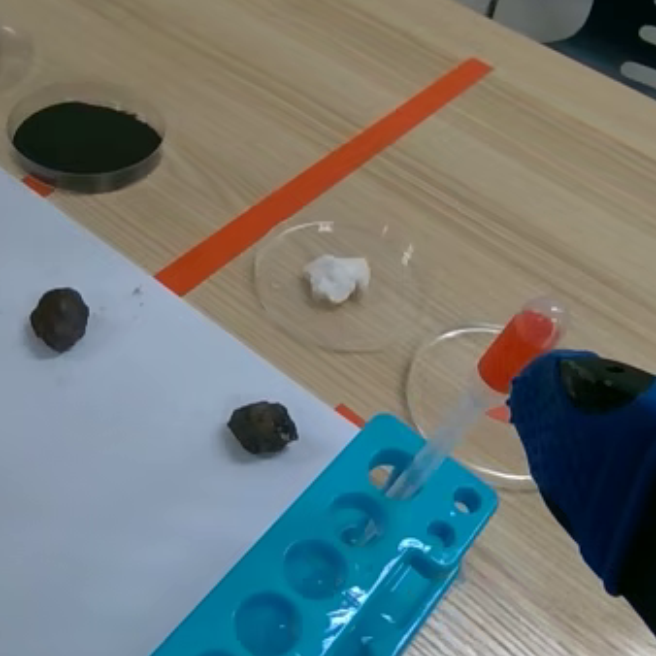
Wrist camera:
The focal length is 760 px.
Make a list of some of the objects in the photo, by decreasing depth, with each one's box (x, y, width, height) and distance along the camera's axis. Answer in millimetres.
- clear petri dish: [8, 82, 159, 112], 439 mm
- dark green powder: [14, 101, 149, 74], 438 mm
- clear petri dish: [254, 221, 171, 130], 387 mm
- white cotton piece: [303, 254, 68, 51], 383 mm
- clear petri dish: [404, 324, 132, 167], 371 mm
- dark rock: [29, 287, 60, 66], 340 mm
- dark rock: [227, 402, 72, 52], 318 mm

